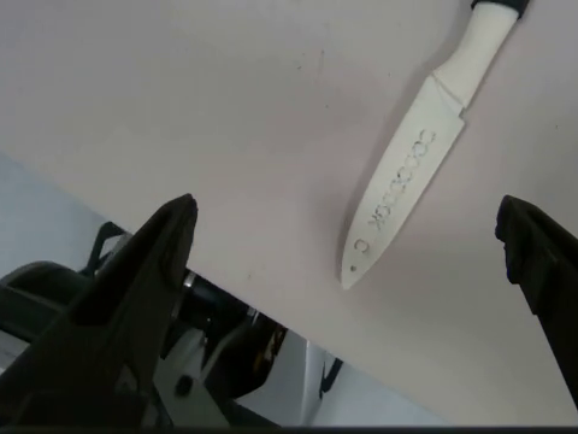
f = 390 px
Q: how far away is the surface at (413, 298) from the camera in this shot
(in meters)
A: roughly 0.201 m
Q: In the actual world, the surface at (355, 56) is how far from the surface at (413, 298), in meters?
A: roughly 0.125 m
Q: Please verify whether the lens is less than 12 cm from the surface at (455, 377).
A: no
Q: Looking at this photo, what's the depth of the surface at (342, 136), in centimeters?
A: roughly 19.1 cm
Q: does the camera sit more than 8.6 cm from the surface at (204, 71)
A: yes
